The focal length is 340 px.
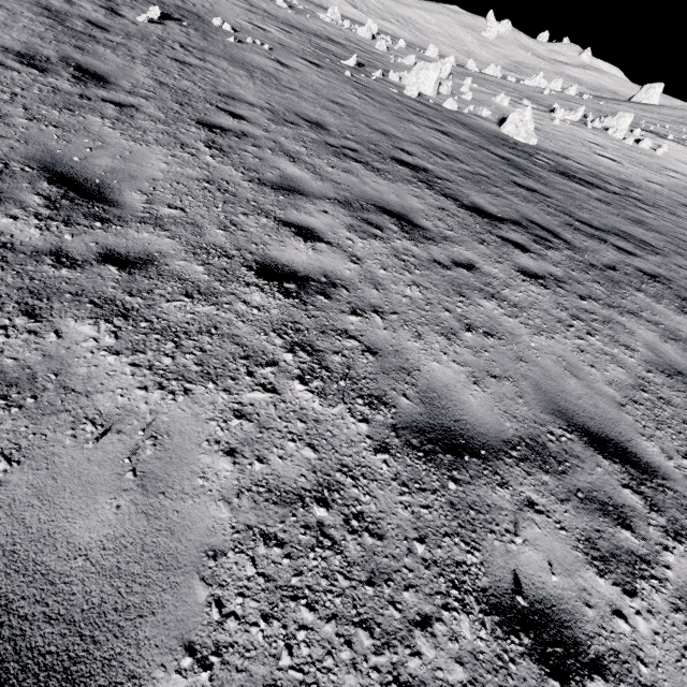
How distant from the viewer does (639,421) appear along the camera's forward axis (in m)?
3.55

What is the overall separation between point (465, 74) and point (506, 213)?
33119 mm

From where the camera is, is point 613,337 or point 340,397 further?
point 613,337

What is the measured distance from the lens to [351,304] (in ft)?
11.4

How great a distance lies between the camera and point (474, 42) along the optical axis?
77125 millimetres

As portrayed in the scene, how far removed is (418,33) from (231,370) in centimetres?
8983

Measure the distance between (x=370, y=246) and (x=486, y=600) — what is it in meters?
3.75

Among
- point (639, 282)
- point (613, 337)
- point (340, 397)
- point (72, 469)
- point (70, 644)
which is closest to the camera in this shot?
point (70, 644)

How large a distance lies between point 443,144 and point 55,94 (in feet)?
31.1

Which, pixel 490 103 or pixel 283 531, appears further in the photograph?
pixel 490 103

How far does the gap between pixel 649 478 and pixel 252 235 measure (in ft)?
14.7

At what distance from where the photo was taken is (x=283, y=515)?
193 cm

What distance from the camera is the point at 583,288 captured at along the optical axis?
5684 mm

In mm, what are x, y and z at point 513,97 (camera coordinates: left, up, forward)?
(-13528, 19588, 27312)

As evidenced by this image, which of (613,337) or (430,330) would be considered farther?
(613,337)

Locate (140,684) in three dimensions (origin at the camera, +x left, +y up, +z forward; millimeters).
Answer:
(799, -1339, 1350)

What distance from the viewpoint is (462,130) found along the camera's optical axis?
13391 millimetres

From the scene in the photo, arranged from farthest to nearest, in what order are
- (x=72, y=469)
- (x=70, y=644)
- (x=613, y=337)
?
(x=613, y=337), (x=72, y=469), (x=70, y=644)

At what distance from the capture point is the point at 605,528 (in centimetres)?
250

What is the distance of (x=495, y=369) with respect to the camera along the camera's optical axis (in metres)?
3.43

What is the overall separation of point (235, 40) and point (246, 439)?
15.1 meters

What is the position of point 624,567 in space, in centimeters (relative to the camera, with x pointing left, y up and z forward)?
(-190, -152, 233)

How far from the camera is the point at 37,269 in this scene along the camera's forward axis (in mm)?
2621
